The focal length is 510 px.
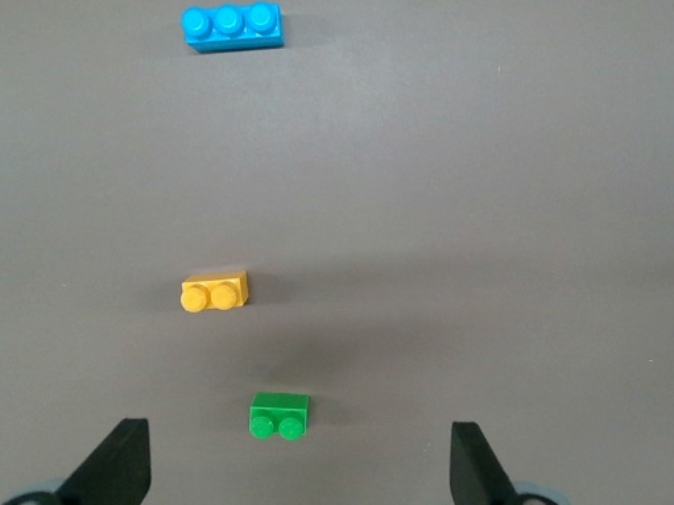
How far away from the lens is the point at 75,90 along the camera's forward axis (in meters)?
0.539

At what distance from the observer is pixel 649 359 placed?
602 mm

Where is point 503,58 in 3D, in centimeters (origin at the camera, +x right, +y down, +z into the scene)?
(17.6, -20.6, 53.5)

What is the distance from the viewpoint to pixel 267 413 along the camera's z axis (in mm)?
569

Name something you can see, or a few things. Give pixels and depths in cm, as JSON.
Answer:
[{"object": "blue three-stud brick", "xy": [231, 23], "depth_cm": 49.0}, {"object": "yellow block", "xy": [216, 292], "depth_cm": 53.6}, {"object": "green two-stud brick", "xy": [278, 415], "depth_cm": 57.0}]

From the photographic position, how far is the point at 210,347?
0.596m

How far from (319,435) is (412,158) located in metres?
0.344

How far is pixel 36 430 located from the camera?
615 mm

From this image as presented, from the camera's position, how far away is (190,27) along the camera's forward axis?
1.600 feet

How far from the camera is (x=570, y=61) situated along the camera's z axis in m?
0.536

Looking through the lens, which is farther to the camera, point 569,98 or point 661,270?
point 661,270

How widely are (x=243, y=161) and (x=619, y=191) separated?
416 mm

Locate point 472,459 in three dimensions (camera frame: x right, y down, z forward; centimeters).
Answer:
(3.3, 5.1, 12.6)

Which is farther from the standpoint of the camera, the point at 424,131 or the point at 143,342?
the point at 143,342

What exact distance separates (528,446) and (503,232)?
0.266 meters

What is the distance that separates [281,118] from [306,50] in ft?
0.245

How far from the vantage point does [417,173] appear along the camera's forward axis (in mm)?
558

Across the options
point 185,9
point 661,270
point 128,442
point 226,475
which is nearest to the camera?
point 128,442
